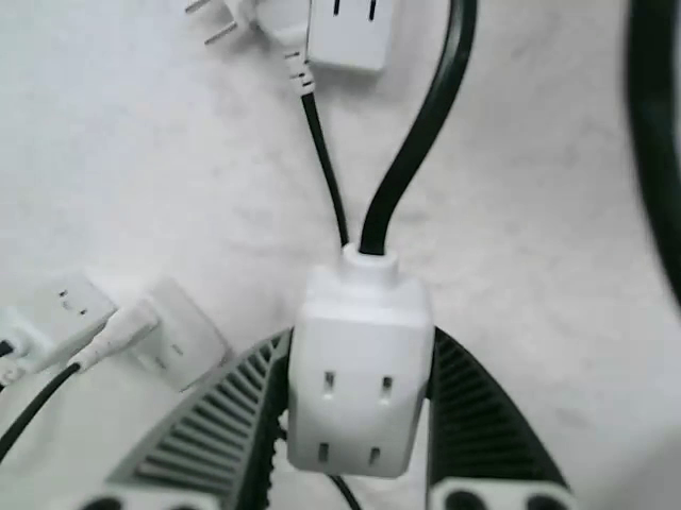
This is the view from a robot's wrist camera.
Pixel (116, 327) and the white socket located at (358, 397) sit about 12.6 cm from each other.
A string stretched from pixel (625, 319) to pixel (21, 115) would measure 26.4 cm.
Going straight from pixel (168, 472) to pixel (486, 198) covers 15.6 cm.
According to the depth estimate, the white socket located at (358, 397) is 10.8 cm from the camera.
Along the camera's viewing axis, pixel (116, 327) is 19.5 cm out.
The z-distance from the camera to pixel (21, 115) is 19.2 cm.
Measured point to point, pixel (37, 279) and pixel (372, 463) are 18.2 cm apart.
